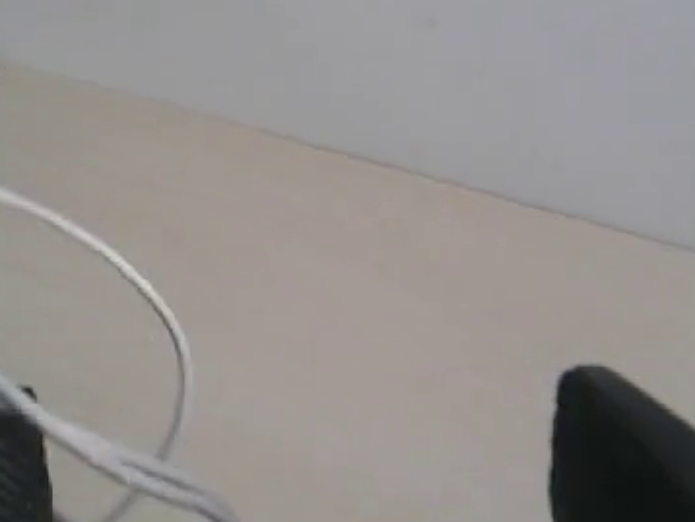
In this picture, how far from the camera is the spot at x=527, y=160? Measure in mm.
The camera is 658 mm from the spot at x=527, y=160.

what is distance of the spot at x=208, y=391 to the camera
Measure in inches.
21.6 in or so.

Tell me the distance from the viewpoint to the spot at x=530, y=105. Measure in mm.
It's about 630 mm away.

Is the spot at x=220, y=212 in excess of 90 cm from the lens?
No

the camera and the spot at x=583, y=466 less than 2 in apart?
No

